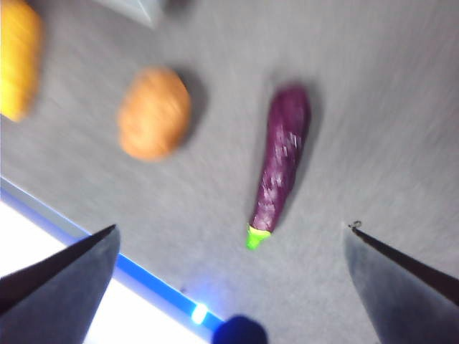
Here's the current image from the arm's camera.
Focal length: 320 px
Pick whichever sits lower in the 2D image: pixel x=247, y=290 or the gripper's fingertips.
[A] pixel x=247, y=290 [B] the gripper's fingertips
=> A
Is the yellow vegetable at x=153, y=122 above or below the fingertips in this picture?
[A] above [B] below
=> A
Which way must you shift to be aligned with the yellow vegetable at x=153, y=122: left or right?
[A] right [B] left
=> B
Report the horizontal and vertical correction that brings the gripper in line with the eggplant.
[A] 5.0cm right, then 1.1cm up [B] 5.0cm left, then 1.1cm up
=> A
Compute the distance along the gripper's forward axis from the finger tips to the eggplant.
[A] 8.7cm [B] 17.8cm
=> B
